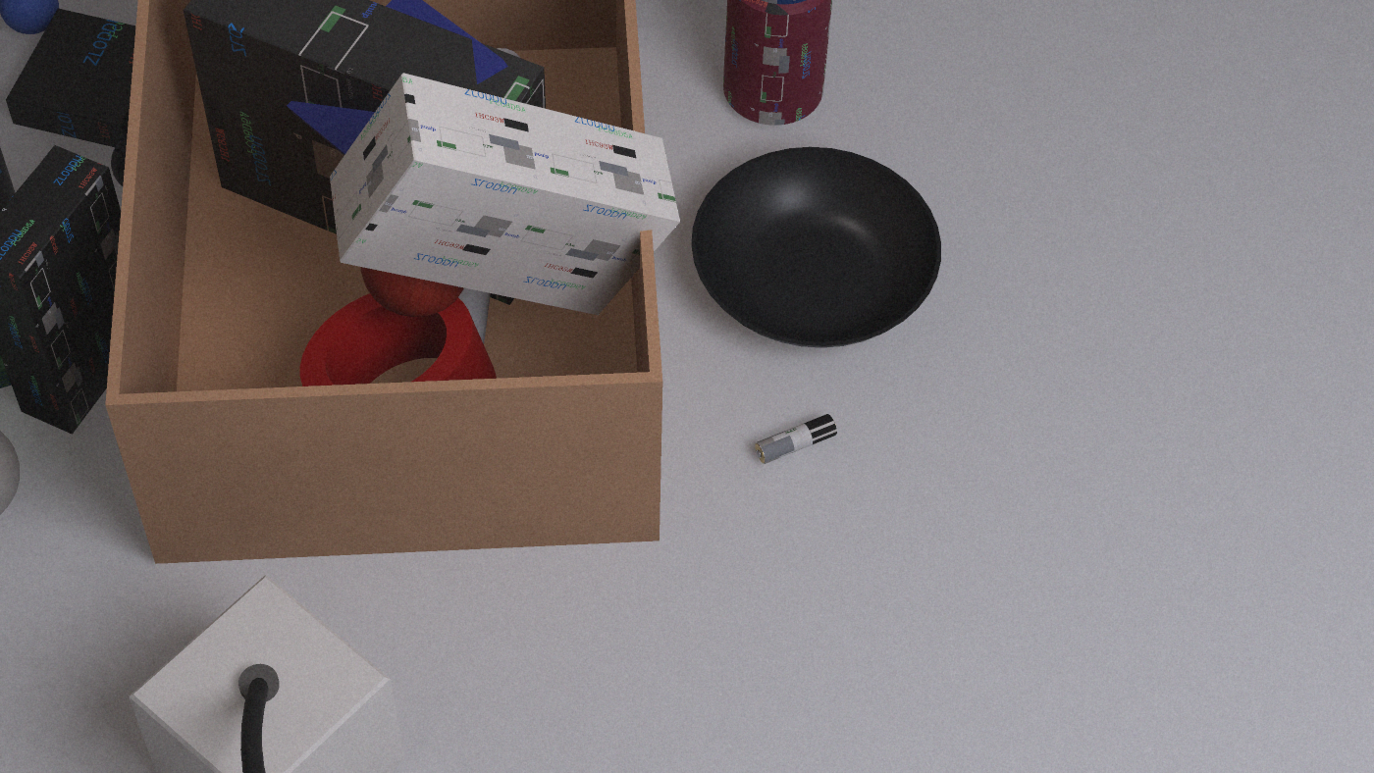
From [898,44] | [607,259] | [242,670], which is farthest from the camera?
[898,44]

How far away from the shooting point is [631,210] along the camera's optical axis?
1.38 meters

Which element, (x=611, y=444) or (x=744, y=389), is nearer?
(x=611, y=444)

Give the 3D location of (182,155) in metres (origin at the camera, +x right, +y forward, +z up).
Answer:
(-0.327, 1.599, 0.150)

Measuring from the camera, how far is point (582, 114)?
5.467 ft

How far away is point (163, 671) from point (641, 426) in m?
0.29

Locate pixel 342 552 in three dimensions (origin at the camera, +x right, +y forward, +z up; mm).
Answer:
(-205, 1471, -99)

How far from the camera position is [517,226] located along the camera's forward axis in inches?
54.22

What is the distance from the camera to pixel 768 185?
5.289 ft

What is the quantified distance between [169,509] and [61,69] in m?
0.38

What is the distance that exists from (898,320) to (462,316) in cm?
27.3

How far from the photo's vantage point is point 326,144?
152.7 cm

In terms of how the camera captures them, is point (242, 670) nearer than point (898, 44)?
Yes

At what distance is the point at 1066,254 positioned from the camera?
1612 mm

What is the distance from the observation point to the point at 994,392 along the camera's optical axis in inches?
60.99

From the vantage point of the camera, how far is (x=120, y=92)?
163.9 centimetres

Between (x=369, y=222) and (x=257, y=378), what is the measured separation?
22.8 centimetres
